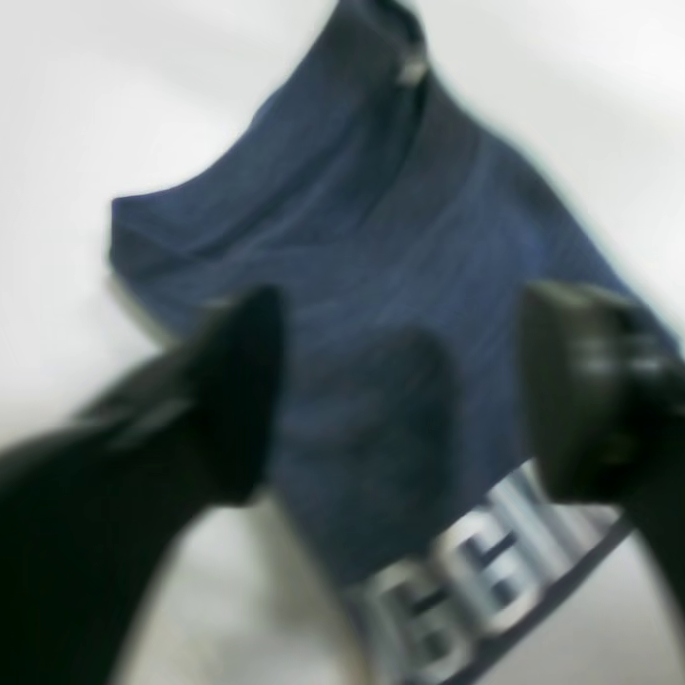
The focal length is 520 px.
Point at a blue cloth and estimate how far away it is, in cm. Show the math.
Position in the image: (369, 203)
Edges: (241, 139), (581, 580)
Span in pixels = √((581 − 241)² + (580 − 139)²) = 557 px
Actual span ≈ 22.2 cm
Distance = focal length × actual span / span in pixels = 520 × 22.2 / 557 = 20.7 cm
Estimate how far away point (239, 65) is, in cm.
23.6
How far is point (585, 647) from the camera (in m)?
0.192
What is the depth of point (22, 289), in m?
0.228
